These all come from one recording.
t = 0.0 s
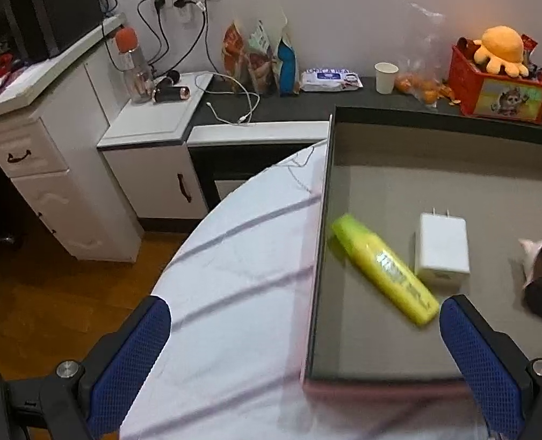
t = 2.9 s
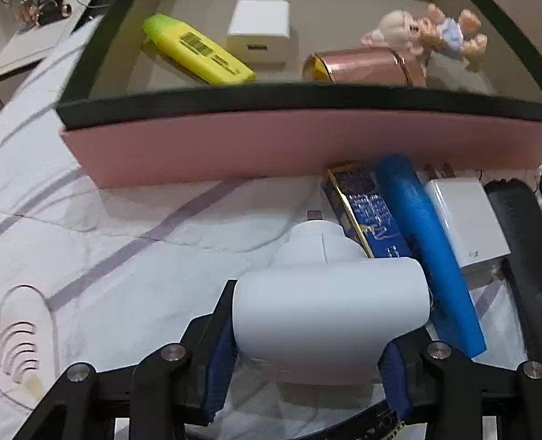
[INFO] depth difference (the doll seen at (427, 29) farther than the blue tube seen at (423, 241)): 3.3 cm
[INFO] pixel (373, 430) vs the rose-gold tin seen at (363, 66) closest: Pixel (373, 430)
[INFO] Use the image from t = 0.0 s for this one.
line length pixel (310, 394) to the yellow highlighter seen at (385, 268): 10.3 cm
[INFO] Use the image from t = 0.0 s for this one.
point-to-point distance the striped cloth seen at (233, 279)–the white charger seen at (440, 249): 15.8 cm
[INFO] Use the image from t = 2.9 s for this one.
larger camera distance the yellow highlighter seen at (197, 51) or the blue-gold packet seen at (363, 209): The yellow highlighter
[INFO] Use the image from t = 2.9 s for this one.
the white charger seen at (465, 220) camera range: 14.0 cm
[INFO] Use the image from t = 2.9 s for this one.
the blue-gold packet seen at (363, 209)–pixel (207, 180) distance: 7.8 cm
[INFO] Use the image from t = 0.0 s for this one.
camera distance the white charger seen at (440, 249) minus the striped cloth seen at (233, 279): -3.4 cm
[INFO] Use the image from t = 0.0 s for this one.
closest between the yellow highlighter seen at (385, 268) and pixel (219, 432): Pixel (219, 432)
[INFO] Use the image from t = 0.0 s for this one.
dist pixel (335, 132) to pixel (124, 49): 89.0 cm
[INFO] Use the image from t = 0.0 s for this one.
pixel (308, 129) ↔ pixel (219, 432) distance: 80.9 cm
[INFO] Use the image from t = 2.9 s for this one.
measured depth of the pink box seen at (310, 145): 14.7 cm
